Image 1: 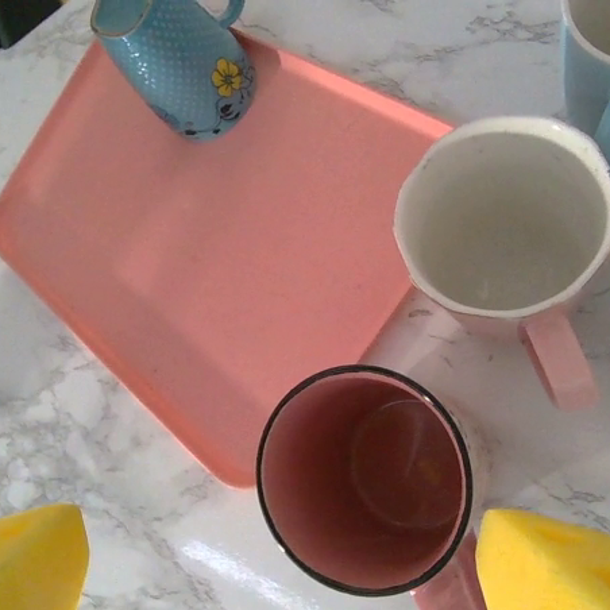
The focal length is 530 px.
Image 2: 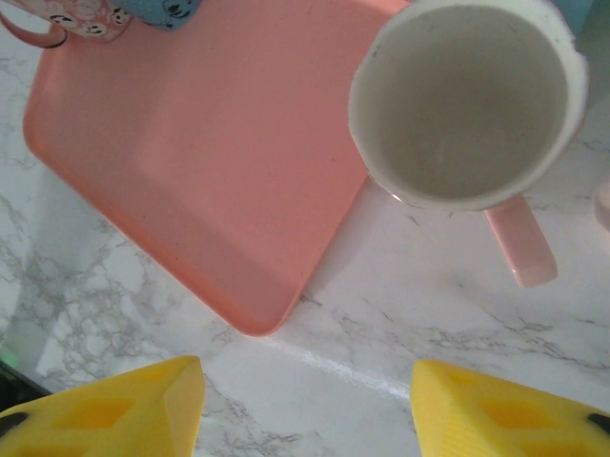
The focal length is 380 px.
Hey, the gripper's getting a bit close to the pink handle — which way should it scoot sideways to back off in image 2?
left
